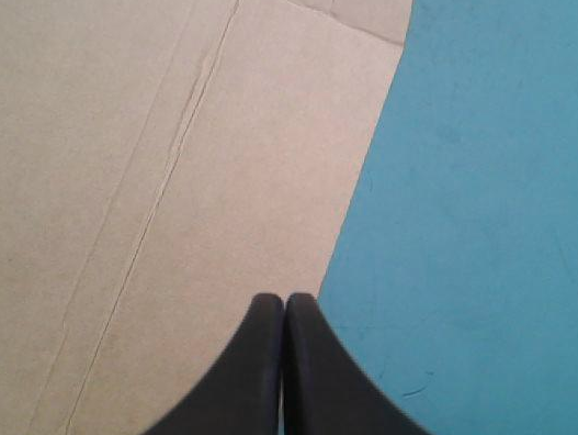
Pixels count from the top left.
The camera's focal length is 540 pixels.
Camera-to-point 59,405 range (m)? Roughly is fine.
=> It's 0.27 m away.
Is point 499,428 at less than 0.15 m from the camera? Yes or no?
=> no
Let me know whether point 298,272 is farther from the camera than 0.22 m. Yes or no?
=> yes
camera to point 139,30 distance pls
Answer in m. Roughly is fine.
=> I'd say 0.29 m.
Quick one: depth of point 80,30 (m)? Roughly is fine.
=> Close to 0.29 m.
